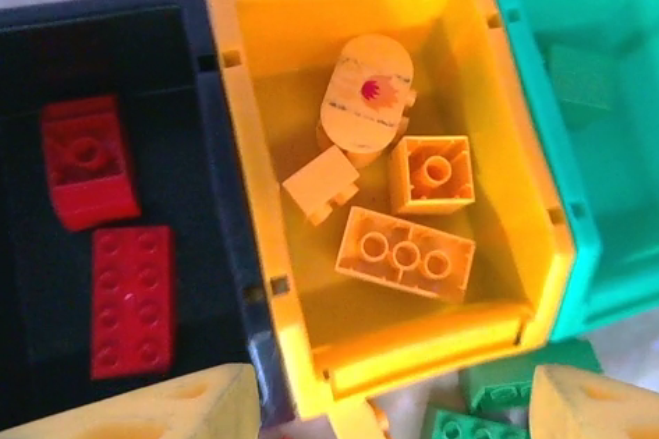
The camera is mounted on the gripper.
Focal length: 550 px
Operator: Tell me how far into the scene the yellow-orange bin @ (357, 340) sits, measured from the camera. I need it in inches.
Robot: 9.7 in
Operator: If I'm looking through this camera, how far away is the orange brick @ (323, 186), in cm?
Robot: 25.3 cm
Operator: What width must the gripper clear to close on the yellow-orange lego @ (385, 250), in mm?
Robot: 31 mm
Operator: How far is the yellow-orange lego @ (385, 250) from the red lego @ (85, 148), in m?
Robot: 0.144 m
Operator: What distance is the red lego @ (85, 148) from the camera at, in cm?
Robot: 24.6 cm
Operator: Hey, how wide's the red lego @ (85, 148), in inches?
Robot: 1.4 in
